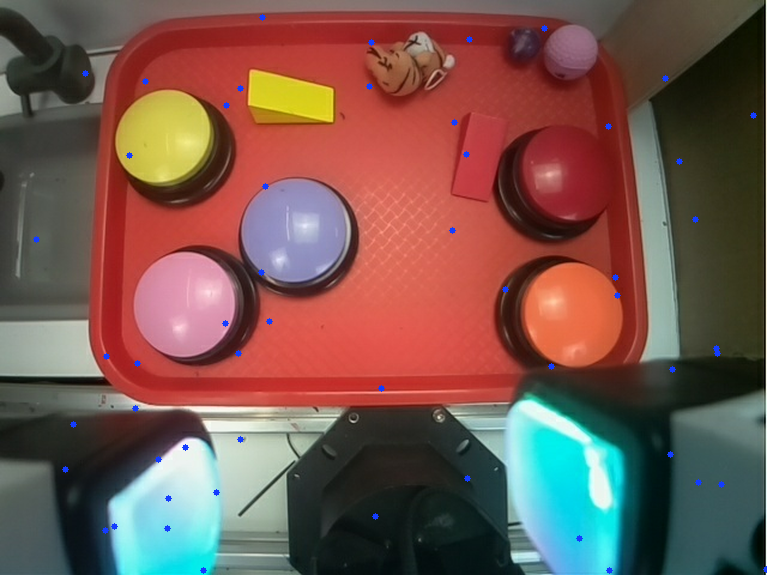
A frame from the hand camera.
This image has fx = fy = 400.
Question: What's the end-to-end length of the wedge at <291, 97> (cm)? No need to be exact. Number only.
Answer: 6

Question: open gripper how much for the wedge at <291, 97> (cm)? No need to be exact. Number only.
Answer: 3

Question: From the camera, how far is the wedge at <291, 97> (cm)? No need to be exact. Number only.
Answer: 28

